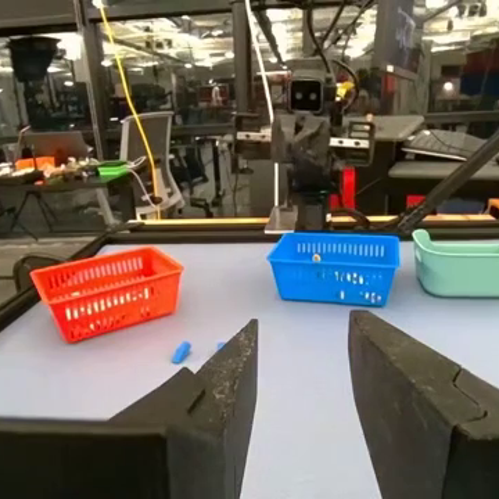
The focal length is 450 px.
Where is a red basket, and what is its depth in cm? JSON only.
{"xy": [107, 291], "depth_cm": 47.5}
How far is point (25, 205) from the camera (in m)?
3.641
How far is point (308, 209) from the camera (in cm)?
73.6
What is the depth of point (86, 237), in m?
3.677
